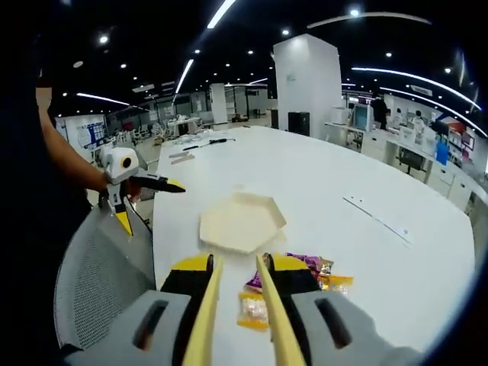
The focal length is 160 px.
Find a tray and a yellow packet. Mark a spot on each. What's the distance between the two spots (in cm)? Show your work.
Tray: pixel (242, 222), depth ≈ 40.4 cm
Yellow packet: pixel (252, 308), depth ≈ 19.7 cm
Difference in the image plane ≈ 9.9 cm
Depth difference = 40.4 − 19.7 = 20.7 cm
Total distance = √(difference in the image plane² + depth difference²) = √(9.9² + 20.7²) = 22.9 cm
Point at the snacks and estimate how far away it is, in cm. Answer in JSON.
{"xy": [325, 267], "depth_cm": 25.0}
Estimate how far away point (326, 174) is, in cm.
62.0
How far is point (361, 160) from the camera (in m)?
0.745
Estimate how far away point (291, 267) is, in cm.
8.4
